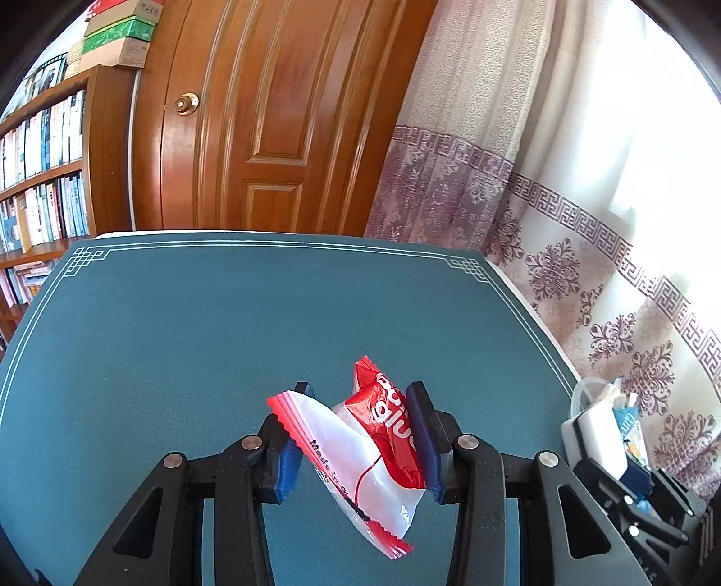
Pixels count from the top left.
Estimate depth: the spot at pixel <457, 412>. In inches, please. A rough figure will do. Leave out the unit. 10
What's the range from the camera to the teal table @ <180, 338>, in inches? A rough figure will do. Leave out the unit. 9
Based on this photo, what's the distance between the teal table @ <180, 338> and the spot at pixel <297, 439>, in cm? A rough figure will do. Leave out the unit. 21
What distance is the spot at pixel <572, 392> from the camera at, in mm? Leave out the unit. 302
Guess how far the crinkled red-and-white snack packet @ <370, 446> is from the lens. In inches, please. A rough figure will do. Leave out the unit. 3
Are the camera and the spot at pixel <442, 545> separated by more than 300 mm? No.
